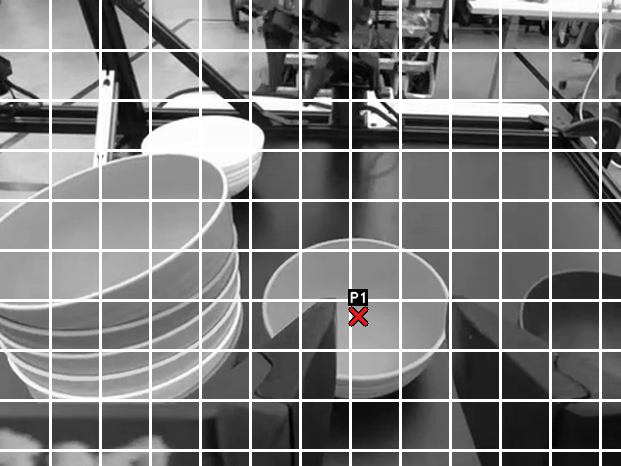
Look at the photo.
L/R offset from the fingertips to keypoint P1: 0.3 cm left
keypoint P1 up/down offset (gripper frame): 14.9 cm down
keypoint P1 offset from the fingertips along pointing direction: 25.0 cm
